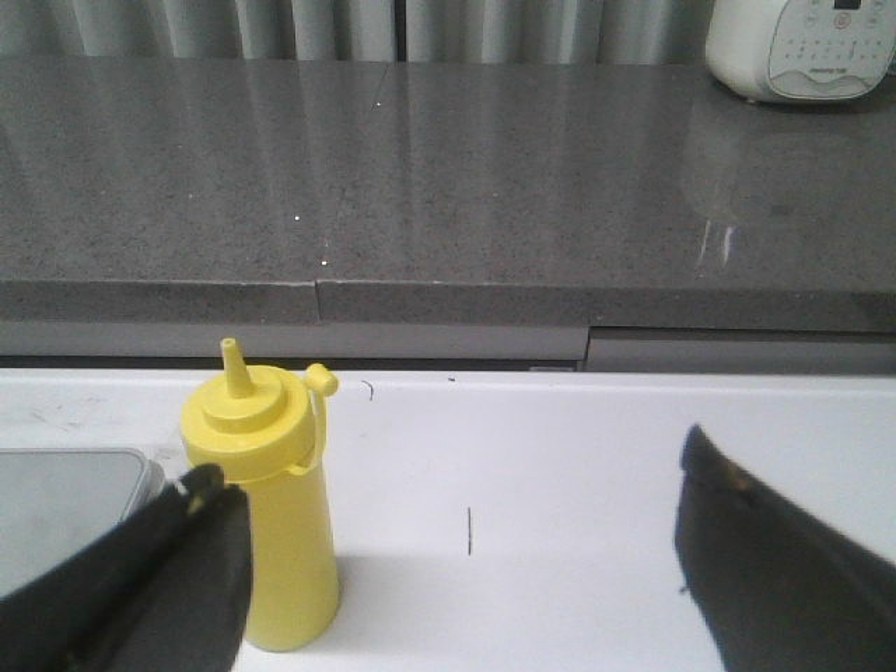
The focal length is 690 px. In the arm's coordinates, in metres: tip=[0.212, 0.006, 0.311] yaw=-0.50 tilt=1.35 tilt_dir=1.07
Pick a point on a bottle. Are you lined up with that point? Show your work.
Bottle: pixel (254, 420)
Spot straight below the gripper: below the image
Offset right in the image ≈ -0.092 m
Offset up in the image ≈ 0.151 m
Image right, in the arm's axes = (cos(yaw), sin(yaw)) = (cos(-0.50), sin(-0.50)) = (0.878, -0.479)
Image up, in the arm's axes = (-sin(yaw), cos(yaw)) = (0.479, 0.878)
Move = offset right · image right + offset up · image up = -0.092 · (0.878, -0.479) + 0.151 · (0.479, 0.878) = (-0.008, 0.177) m
Target = tip + move = (0.212, 0.006) + (-0.008, 0.177) = (0.204, 0.183) m
Length of the move = √((-0.008)² + 0.177²) = 0.177 m
Lined up (within 0.02 m)? 0.177 ≥ 0.02, so no
